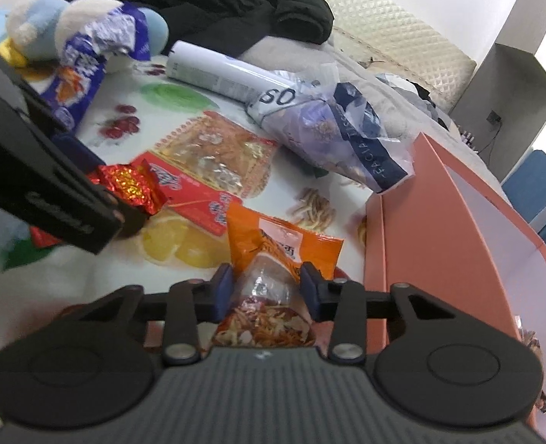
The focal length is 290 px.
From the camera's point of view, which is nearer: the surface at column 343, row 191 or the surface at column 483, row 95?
Closer: the surface at column 343, row 191
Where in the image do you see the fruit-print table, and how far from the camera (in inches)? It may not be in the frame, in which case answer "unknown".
column 79, row 270, 5.5 inches
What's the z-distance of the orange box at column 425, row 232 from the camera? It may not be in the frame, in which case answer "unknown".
The camera is 7.3 inches from the orange box at column 425, row 232.
